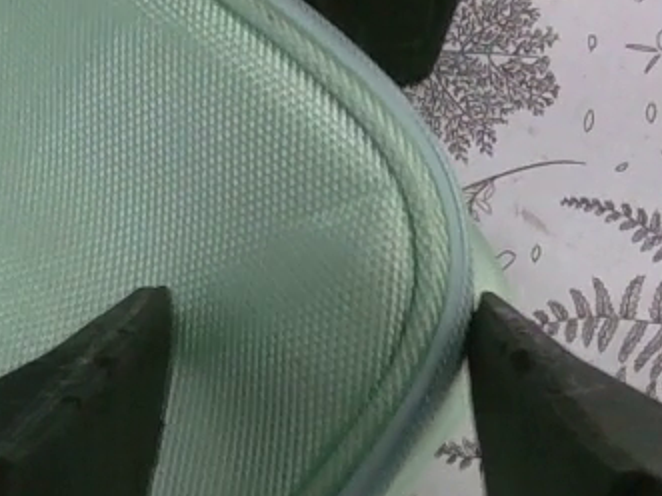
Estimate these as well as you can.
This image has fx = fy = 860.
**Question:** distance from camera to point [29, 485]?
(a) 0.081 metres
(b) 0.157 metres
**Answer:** (a)

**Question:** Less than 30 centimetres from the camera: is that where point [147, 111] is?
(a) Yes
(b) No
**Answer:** (a)

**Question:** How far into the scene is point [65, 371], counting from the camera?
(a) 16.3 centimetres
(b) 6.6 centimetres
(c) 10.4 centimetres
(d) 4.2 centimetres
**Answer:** (c)

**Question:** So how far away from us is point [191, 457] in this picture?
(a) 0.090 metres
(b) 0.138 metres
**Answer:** (b)

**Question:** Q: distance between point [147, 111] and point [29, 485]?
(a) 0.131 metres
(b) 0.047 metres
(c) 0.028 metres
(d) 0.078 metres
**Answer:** (d)

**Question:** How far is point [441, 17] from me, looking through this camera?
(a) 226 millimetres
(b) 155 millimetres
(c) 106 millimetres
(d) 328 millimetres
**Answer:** (b)

